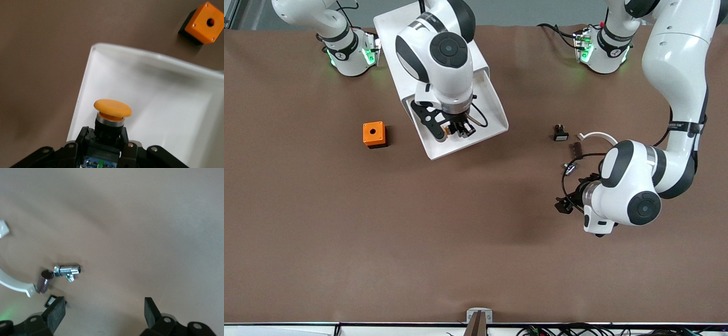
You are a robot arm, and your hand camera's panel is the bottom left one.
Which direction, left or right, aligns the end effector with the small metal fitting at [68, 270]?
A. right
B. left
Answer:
B.
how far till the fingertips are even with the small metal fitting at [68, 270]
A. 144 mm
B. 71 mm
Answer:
A.
